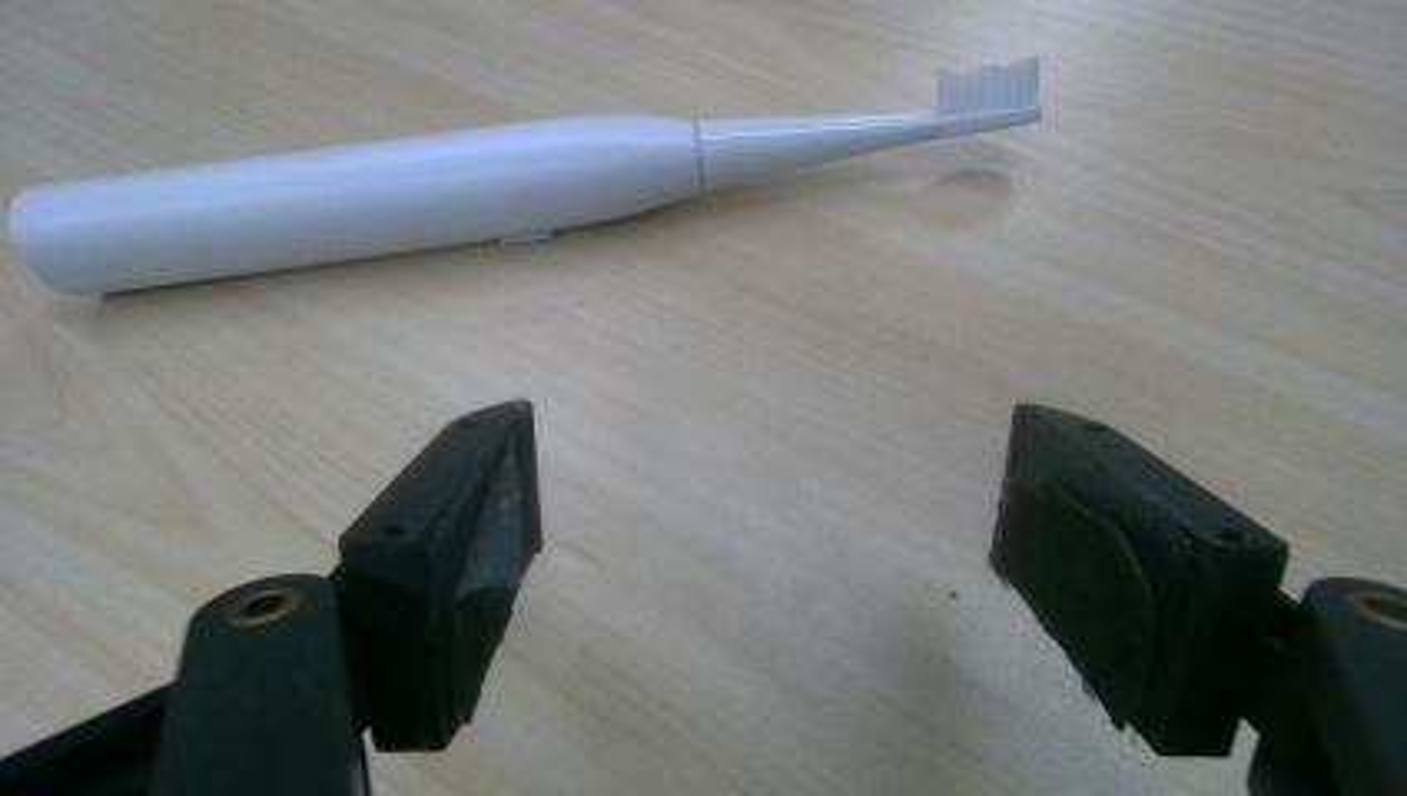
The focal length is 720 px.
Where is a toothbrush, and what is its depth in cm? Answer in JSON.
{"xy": [399, 190], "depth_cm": 16.0}
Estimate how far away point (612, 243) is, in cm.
17.0
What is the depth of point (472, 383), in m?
0.15
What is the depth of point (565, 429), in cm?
14.5
